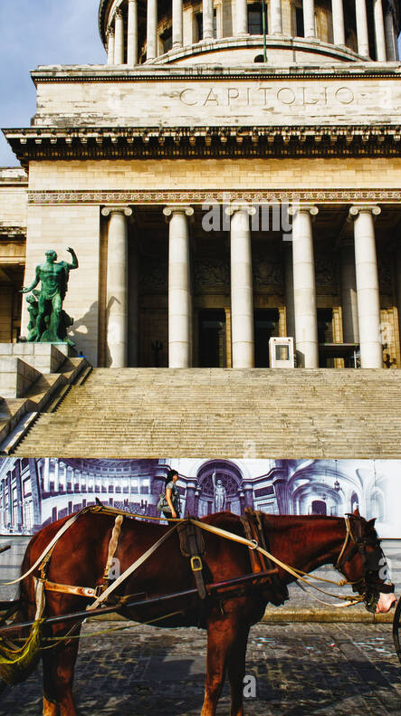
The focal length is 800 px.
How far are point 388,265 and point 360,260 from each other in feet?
16.8

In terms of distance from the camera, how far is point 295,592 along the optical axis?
12.6 metres

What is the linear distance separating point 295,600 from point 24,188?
3290cm

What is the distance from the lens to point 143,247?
122ft

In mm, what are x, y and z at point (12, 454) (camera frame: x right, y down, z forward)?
(-4381, 2210, 19496)

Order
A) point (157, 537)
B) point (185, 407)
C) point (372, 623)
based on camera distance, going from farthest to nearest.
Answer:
point (185, 407) → point (372, 623) → point (157, 537)

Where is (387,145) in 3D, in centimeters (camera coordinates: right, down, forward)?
(773, -876, 3200)

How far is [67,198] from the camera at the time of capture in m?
33.0

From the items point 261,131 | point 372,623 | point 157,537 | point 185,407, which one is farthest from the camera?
point 261,131

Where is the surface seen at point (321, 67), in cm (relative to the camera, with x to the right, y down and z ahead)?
(534, -1283, 3407)

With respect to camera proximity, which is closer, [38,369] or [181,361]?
[38,369]

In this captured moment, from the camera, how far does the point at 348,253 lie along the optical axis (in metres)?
36.0

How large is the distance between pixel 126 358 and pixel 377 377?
35.4ft

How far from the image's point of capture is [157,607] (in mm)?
6246

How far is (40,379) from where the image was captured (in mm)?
24621

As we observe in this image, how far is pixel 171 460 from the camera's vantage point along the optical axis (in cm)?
1490

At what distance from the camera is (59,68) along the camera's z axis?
115 feet

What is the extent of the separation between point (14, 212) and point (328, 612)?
32.7 metres

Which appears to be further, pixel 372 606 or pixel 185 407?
pixel 185 407

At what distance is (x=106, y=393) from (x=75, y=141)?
42.4ft

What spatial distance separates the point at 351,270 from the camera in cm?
3581

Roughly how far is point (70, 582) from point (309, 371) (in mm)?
20997
